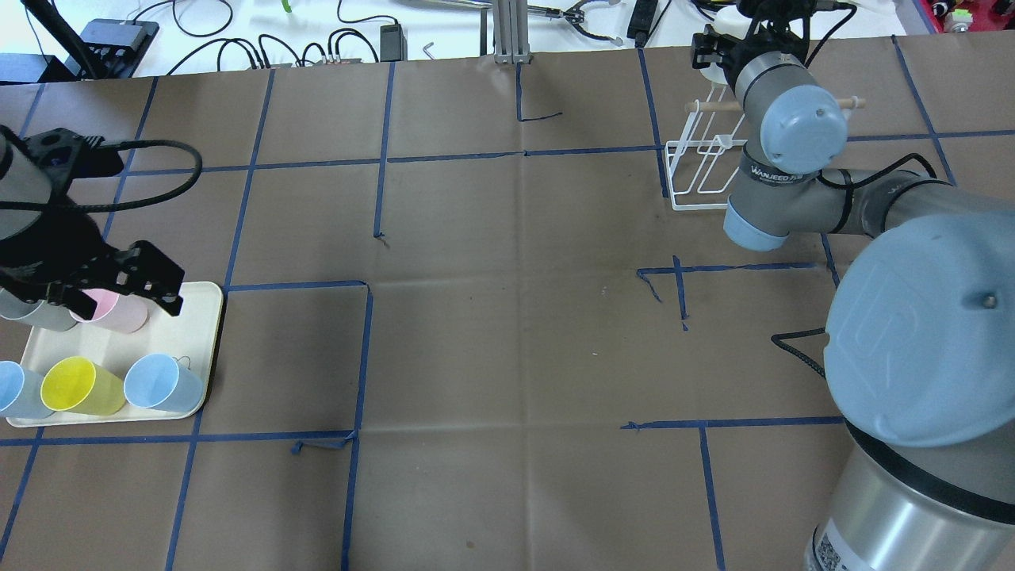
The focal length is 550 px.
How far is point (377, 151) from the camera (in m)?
1.001
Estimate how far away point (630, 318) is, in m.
0.848
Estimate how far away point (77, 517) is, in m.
0.772
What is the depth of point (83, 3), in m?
1.330
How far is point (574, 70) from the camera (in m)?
1.051
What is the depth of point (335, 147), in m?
1.008
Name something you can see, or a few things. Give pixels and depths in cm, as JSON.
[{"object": "black power adapter", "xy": [392, 42], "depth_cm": 121.0}]
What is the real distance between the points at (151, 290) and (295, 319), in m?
0.348
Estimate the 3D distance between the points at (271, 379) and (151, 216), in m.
0.404
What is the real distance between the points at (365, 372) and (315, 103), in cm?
55.1
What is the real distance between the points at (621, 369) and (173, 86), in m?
1.020
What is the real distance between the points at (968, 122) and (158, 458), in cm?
141.3
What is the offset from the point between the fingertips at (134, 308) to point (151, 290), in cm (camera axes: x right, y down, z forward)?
5.1, -2.0, -5.0
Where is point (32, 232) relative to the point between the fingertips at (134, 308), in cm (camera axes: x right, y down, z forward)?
2.0, -6.6, -14.7
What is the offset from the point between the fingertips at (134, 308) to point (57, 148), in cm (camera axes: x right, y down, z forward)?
0.9, -14.1, -10.9
